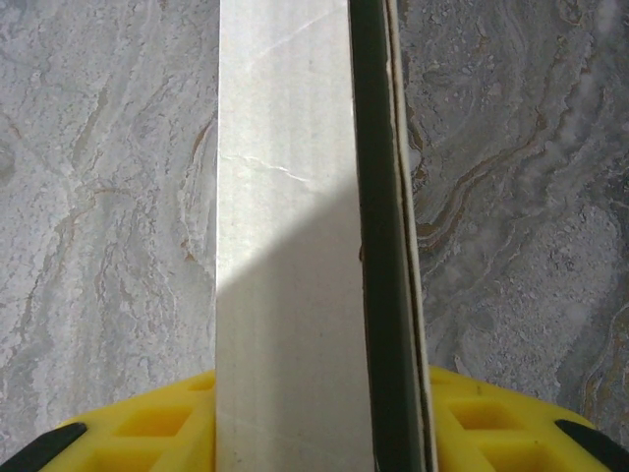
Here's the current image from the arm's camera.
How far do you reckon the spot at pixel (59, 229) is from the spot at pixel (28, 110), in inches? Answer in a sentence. Between the spot at pixel (59, 229) and the spot at pixel (28, 110), the distance is 2.7 in.
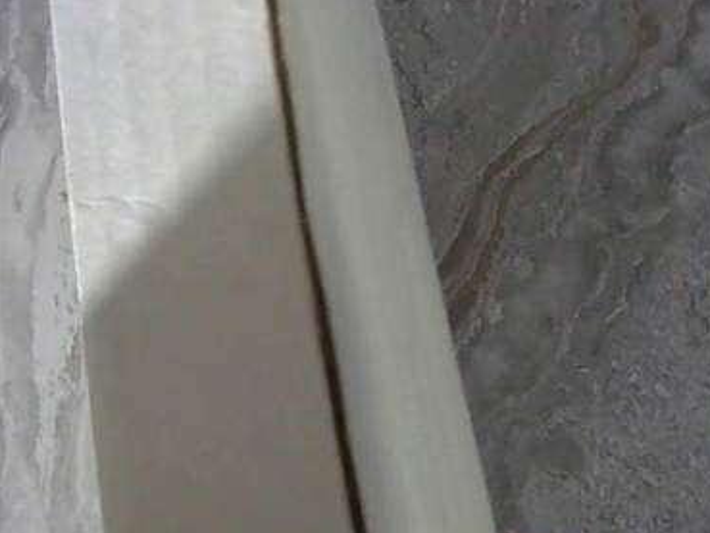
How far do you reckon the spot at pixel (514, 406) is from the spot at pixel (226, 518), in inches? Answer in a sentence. Between the spot at pixel (514, 406) and the spot at pixel (226, 518), the distance is 5.4 in.
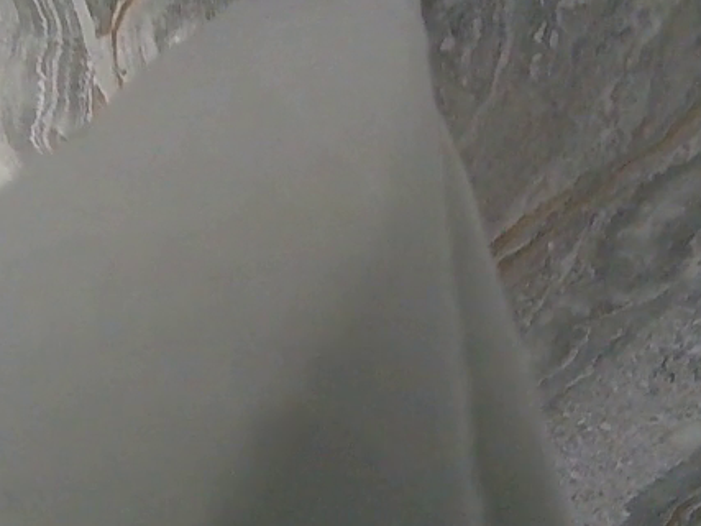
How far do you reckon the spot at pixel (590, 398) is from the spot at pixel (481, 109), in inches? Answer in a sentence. Between the spot at pixel (590, 398) and the spot at pixel (481, 109), the distance is 3.7 in.
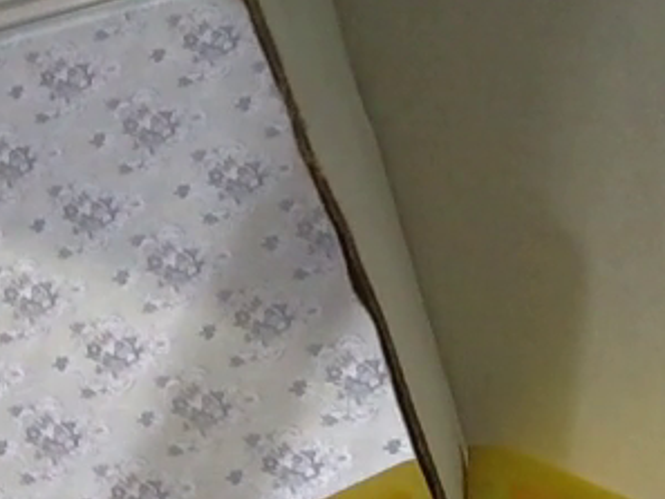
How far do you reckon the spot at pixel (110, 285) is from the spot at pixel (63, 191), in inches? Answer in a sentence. Between the spot at pixel (110, 285) and the spot at pixel (63, 191), the distance is 3.5 in.
